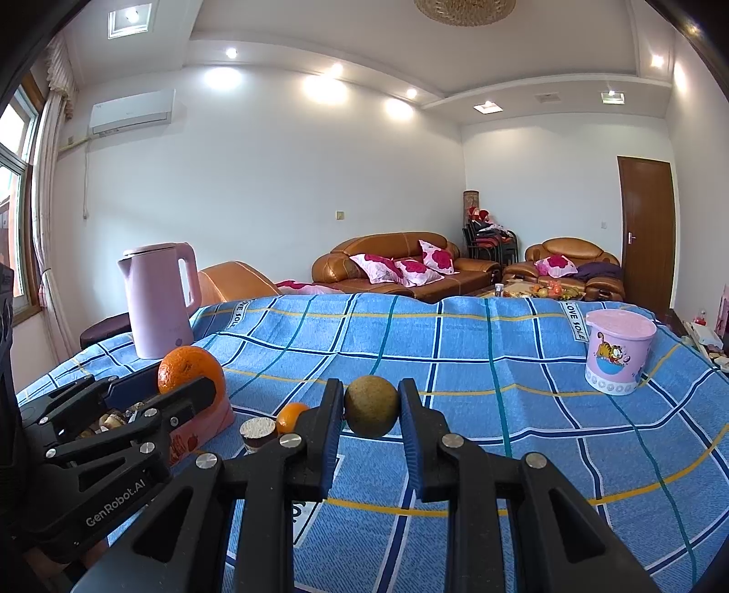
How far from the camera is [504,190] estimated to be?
3.655 metres

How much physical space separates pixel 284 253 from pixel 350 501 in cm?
257.2

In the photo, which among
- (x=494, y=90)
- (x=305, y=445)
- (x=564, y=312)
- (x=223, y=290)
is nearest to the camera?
(x=305, y=445)

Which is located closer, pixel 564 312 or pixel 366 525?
pixel 366 525

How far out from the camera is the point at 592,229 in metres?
2.790

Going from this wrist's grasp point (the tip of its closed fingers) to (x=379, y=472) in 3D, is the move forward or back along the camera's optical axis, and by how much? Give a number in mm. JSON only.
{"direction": "forward", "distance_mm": 70}

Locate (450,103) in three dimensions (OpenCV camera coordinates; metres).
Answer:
(1.183, -2.995, 3.032)

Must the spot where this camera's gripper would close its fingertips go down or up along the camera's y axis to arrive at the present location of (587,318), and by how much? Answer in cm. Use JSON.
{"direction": "up", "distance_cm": 3.1}

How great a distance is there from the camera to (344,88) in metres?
2.492

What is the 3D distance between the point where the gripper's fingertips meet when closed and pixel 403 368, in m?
0.241

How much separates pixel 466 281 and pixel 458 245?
1607 millimetres

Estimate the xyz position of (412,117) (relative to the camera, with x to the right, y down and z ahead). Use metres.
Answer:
(0.631, -2.781, 3.207)

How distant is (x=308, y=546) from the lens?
0.438ft

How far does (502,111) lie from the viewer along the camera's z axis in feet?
9.943

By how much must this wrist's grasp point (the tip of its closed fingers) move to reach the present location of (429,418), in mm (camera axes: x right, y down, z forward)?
(20, -1, -38)

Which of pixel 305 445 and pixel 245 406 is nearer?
pixel 305 445

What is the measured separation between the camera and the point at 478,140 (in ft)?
12.180

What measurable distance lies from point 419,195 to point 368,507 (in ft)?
12.507

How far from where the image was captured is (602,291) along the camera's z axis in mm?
2158

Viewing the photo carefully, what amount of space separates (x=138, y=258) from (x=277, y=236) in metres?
2.207

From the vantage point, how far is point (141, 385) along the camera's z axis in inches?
5.14

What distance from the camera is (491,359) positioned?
35.5 cm

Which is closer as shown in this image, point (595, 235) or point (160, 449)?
point (160, 449)

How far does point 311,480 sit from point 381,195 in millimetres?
3382

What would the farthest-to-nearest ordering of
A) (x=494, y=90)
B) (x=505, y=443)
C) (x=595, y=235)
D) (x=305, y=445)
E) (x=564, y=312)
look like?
(x=595, y=235), (x=494, y=90), (x=564, y=312), (x=505, y=443), (x=305, y=445)

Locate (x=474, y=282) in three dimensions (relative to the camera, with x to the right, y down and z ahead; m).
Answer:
(1.156, -0.345, 2.857)

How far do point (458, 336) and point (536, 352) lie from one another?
121 millimetres
